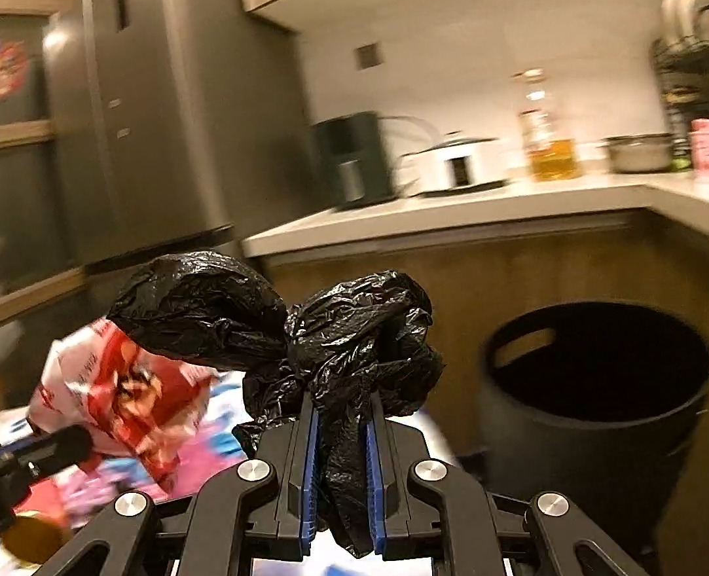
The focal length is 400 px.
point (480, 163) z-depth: 101 cm
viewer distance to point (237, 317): 13 cm
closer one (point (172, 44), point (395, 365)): point (395, 365)
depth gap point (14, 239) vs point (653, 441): 85 cm
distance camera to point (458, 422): 100 cm
